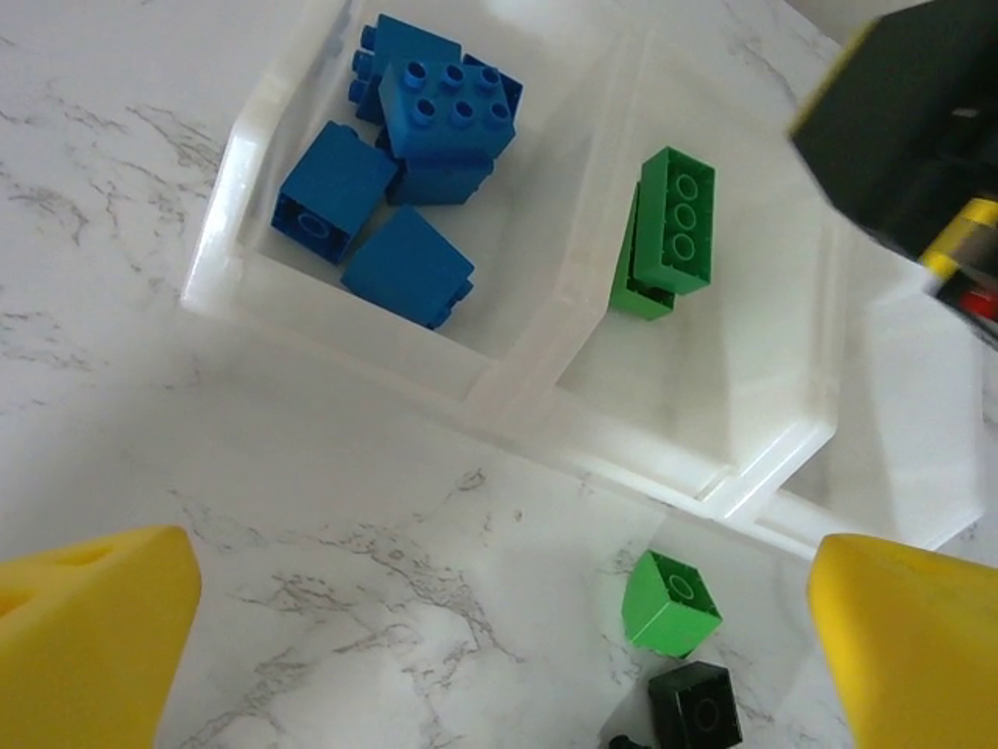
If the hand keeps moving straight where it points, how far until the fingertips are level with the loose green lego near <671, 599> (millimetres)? 112mm in the pointing direction.
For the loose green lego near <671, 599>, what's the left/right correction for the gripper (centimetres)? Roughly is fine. Close to 7cm right.
